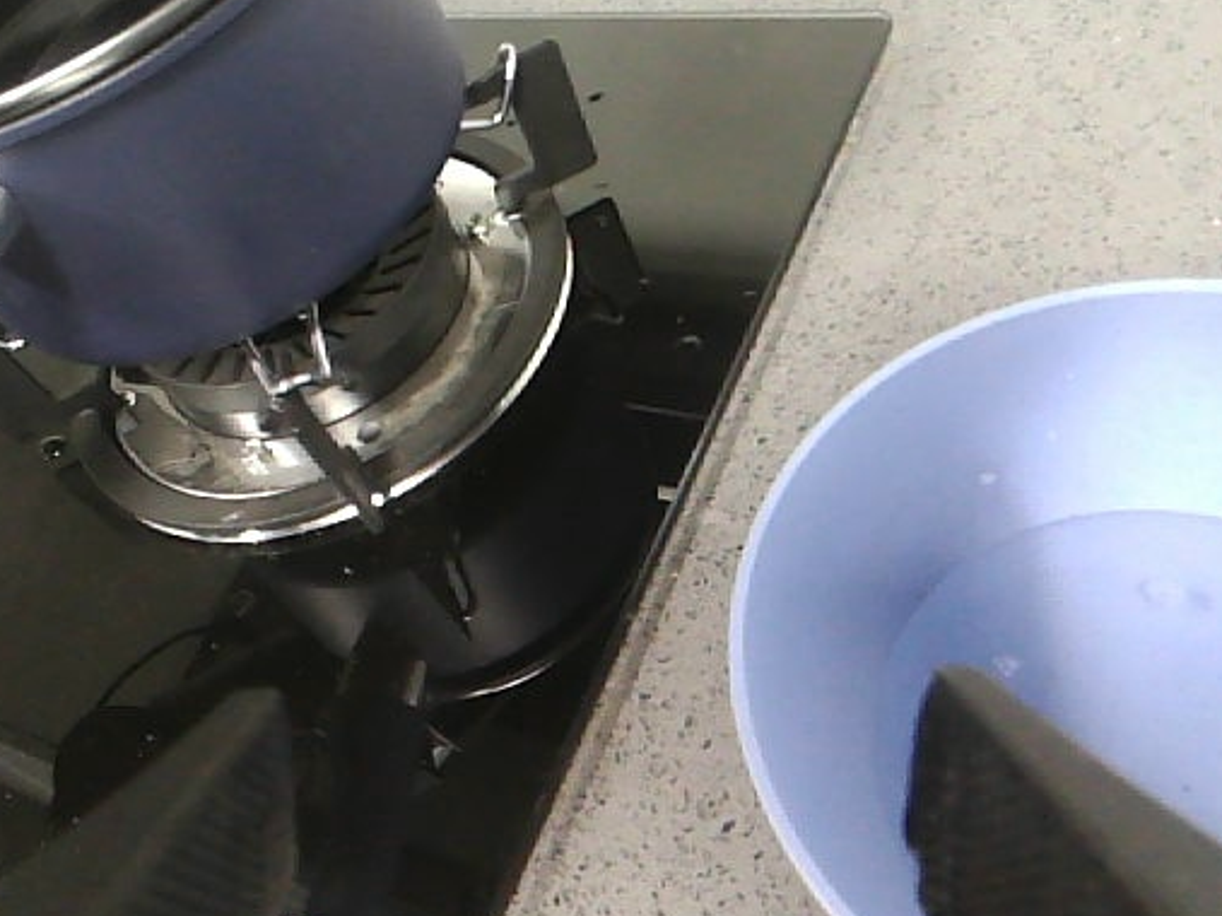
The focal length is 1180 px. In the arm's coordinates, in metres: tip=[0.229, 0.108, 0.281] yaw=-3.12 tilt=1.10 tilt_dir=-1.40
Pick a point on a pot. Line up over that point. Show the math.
Pot: at (145, 131)
Going straight down, the gripper lands: below the picture
Error right in the picture ≈ -0.106 m
Error up in the picture ≈ 0.172 m
Picture right, in the arm's axes = (cos(yaw), sin(yaw)) = (cos(-3.12), sin(-3.12)) = (-1.000, -0.022)
Picture up, in the arm's axes = (-sin(yaw), cos(yaw)) = (0.022, -1.000)
Move = error right × picture right + error up × picture up = -0.106 × (-1.000, -0.022) + 0.172 × (0.022, -1.000) = (0.110, -0.170) m
New position = tip + move = (0.229, 0.108) + (0.110, -0.170) = (0.339, -0.062) m
Length of the move = √(0.110² + (-0.170)²) = 0.202 m
Already lined up (within 0.02 m)? 0.202 ≥ 0.02, so no
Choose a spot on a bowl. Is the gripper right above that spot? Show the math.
Bowl: at (1083, 615)
Going straight down, the gripper lands: below the picture
Error right in the picture ≈ 0.066 m
Error up in the picture ≈ 0.087 m
Picture right, in the arm's axes = (cos(yaw), sin(yaw)) = (cos(-3.12), sin(-3.12)) = (-1.000, -0.022)
Picture up, in the arm's axes = (-sin(yaw), cos(yaw)) = (0.022, -1.000)
Move = error right × picture right + error up × picture up = 0.066 × (-1.000, -0.022) + 0.087 × (0.022, -1.000) = (-0.064, -0.088) m
New position = tip + move = (0.229, 0.108) + (-0.064, -0.088) = (0.165, 0.020) m
Length of the move = √((-0.064)² + (-0.088)²) = 0.109 m
Lined up (within 0.02 m)? 0.109 ≥ 0.02, so no
